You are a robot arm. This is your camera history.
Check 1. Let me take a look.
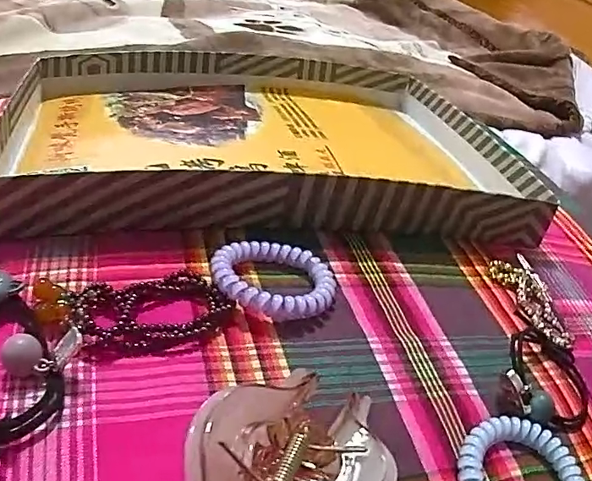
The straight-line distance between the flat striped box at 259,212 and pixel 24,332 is 0.12m.
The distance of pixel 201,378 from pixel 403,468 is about 0.08m.
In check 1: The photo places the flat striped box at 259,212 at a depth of 0.25m.
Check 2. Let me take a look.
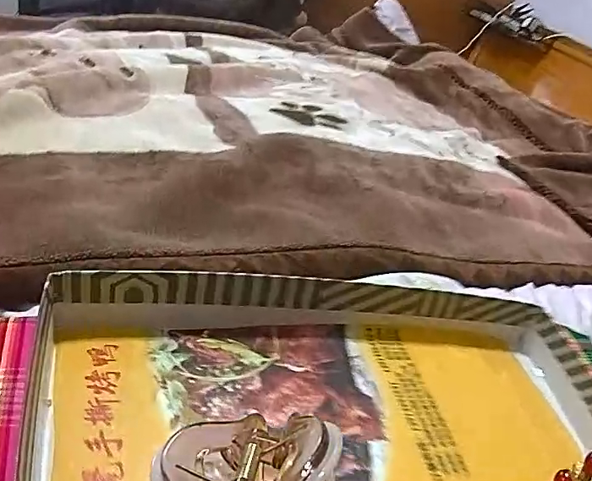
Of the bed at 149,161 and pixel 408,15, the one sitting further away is pixel 408,15.
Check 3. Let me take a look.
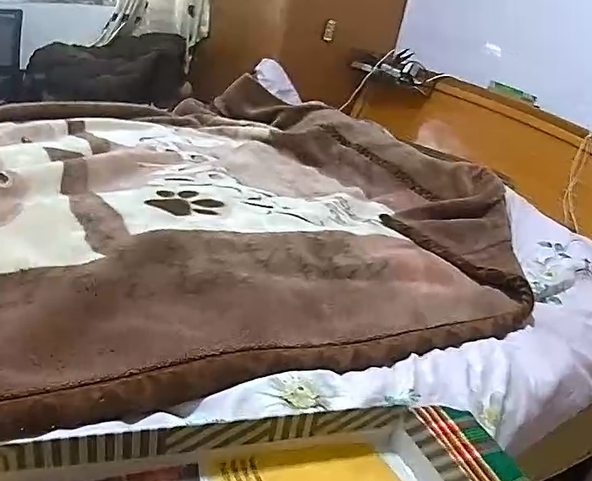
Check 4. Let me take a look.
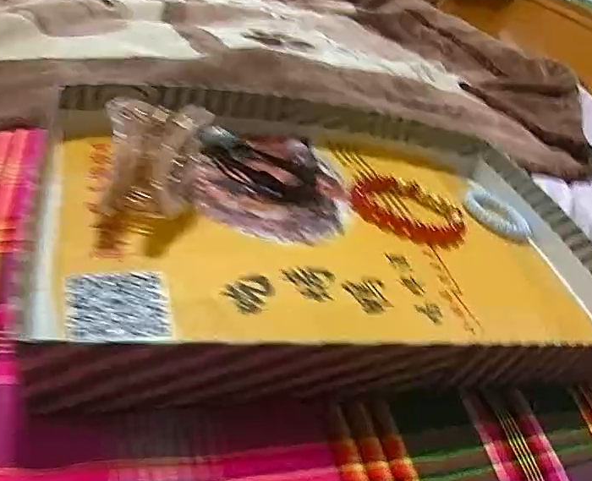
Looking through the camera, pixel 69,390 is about 0.14m away.
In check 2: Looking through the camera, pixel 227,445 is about 0.12m away.
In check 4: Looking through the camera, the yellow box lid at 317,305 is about 0.22m away.
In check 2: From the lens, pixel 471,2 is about 1.87m away.
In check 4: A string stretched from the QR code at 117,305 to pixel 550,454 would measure 0.19m.
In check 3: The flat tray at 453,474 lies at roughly 0.30m from the camera.
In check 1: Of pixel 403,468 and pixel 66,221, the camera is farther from pixel 66,221.
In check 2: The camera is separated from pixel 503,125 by 1.28m.
